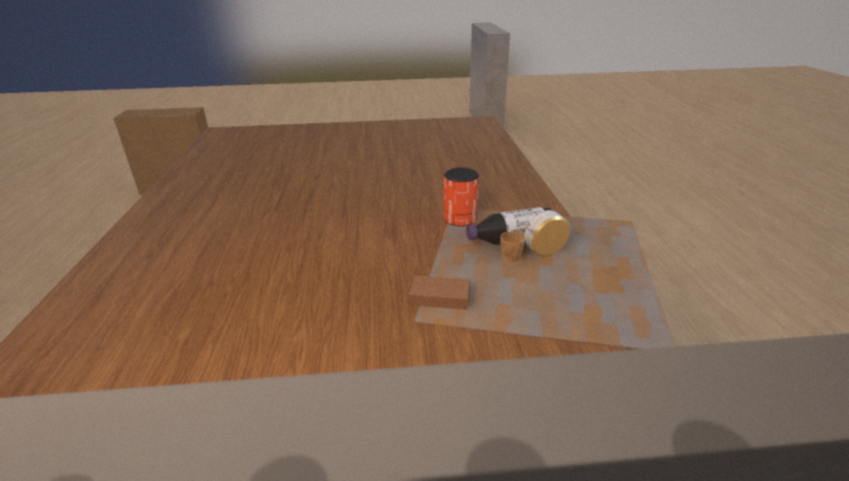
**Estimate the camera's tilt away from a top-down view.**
60°

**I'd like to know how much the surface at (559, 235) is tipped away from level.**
90°

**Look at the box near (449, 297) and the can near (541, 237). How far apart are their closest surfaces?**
15.6 cm

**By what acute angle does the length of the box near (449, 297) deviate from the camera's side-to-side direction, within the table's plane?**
8°

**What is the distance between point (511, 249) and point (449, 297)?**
18.1 cm

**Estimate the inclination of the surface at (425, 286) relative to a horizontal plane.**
0°

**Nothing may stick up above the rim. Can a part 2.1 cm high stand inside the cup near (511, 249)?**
yes

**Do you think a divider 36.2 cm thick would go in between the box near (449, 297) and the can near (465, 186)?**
no

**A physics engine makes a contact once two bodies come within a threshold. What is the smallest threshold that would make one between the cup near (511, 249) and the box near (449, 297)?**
11.5 cm

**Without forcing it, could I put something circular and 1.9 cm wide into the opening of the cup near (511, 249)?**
yes

